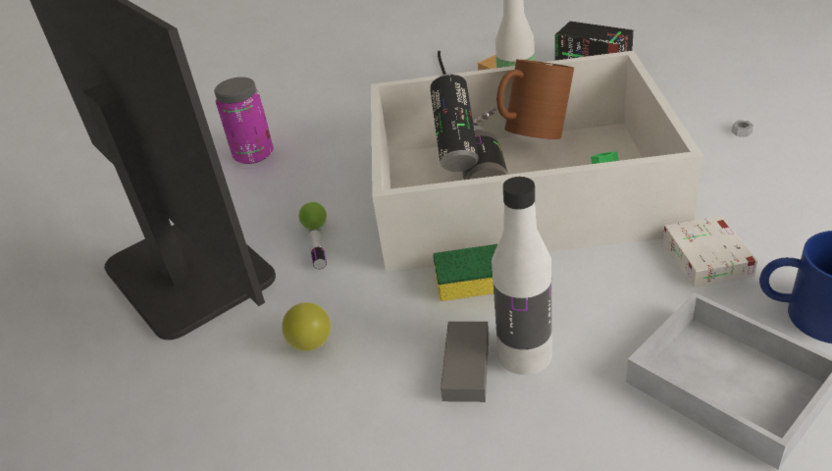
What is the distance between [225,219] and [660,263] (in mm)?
533

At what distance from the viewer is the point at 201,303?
0.968 meters

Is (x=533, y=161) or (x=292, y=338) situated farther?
(x=533, y=161)

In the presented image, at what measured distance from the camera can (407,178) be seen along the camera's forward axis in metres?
1.154

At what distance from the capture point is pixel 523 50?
1164 mm

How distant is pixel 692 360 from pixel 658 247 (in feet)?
0.638

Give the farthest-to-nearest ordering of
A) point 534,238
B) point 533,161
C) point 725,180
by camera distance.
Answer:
point 533,161 > point 725,180 > point 534,238

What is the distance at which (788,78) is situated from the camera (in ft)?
4.147

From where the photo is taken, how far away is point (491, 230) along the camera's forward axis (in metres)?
0.960

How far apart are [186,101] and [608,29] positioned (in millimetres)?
873

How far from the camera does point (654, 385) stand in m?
0.774

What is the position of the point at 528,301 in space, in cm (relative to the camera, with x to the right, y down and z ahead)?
(11.3, 6.6, 76.2)

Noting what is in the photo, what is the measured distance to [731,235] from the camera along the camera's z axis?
93.0cm

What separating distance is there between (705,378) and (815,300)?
142 millimetres

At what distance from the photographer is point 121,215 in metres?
1.167

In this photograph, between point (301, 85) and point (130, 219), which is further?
point (301, 85)

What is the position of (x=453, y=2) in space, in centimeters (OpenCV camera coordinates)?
(8.4, -51.9, 169.1)
